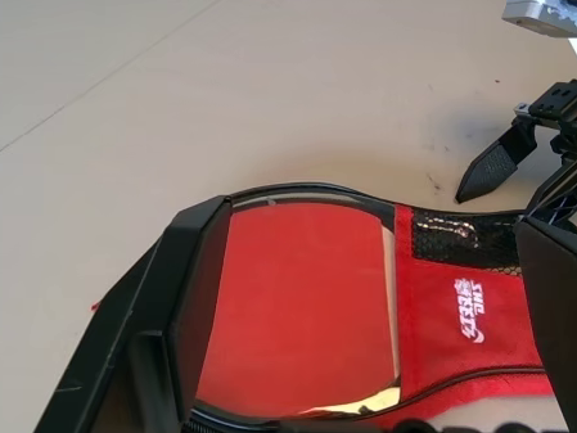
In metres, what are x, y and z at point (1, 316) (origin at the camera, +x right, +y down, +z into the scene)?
(-0.174, 0.061, 0.325)

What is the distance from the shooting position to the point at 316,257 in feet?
1.028

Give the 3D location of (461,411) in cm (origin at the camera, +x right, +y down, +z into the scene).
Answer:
(8.6, 9.7, 24.8)

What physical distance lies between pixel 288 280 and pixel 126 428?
0.226 metres

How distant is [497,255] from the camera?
0.300 meters

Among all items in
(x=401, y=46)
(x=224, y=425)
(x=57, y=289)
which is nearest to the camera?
(x=224, y=425)

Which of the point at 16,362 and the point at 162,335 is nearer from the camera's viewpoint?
the point at 162,335

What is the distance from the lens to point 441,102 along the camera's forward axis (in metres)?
0.439

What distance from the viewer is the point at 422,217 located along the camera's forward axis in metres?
0.323

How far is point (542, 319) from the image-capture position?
0.352 ft

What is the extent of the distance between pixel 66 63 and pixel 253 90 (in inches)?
8.50

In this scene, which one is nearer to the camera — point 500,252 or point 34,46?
point 500,252

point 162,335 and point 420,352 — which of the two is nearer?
point 162,335

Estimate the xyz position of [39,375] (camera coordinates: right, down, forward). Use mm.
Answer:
(-136, 88, 293)

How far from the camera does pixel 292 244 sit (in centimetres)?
32.2

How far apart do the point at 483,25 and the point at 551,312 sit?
52.0 centimetres

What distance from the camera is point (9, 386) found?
0.290m

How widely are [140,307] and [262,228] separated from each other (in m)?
0.248

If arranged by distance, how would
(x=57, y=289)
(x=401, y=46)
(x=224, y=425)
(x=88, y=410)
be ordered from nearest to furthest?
(x=88, y=410)
(x=224, y=425)
(x=57, y=289)
(x=401, y=46)

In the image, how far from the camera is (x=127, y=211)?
37.9 centimetres

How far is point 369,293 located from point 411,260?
3.6cm

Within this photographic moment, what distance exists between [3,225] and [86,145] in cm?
9.5

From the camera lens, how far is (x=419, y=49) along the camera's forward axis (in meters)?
0.512
